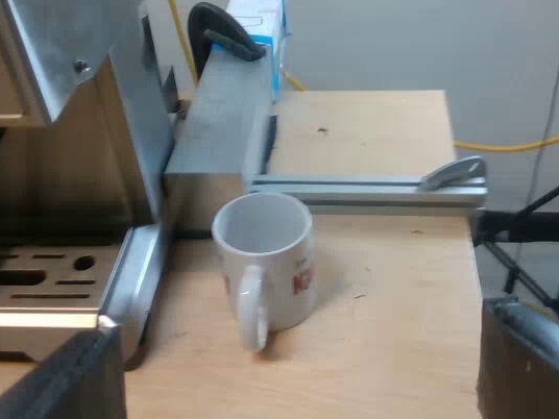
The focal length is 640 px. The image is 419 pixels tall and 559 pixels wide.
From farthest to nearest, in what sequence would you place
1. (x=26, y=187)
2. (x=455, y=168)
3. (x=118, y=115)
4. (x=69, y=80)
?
(x=455, y=168), (x=26, y=187), (x=118, y=115), (x=69, y=80)

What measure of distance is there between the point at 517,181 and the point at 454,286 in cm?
102.1

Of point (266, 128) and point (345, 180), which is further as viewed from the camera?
point (266, 128)

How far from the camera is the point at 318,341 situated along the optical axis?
1.784 feet

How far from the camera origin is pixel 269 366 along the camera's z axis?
1.729 ft

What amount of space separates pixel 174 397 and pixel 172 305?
0.326 ft

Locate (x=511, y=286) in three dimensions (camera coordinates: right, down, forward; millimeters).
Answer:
(542, 179, 1488)

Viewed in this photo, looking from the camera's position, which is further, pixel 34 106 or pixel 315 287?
pixel 315 287

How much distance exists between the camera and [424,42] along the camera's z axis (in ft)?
4.491

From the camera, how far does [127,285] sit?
1.770 ft

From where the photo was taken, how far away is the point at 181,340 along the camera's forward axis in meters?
0.556

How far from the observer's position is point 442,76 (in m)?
1.408

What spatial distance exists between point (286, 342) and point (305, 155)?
0.279 meters

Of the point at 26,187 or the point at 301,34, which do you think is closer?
the point at 26,187

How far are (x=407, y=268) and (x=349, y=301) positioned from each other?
2.73 inches

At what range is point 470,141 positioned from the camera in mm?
1487

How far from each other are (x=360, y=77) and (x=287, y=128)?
69.4 cm

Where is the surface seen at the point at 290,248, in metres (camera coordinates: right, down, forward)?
(0.009, 0.031, 0.499)

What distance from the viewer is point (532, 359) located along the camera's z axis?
9.1 cm

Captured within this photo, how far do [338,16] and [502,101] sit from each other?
1.334ft

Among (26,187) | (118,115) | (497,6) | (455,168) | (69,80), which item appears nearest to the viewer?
(69,80)

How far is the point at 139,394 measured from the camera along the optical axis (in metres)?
0.516

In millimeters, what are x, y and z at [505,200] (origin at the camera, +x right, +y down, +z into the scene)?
(548, -21, 1549)
